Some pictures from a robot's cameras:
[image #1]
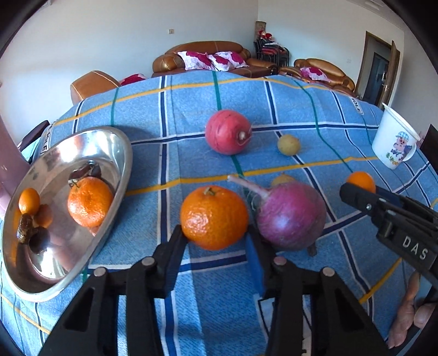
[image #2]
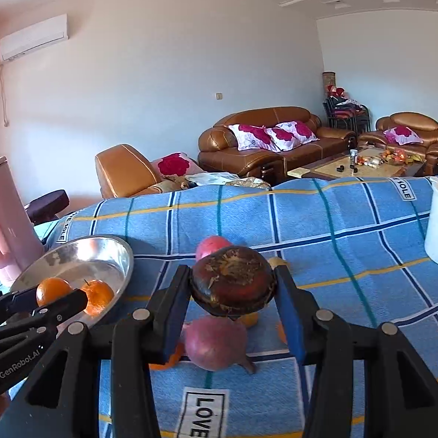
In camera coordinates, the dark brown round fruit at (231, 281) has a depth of 9.8 cm.
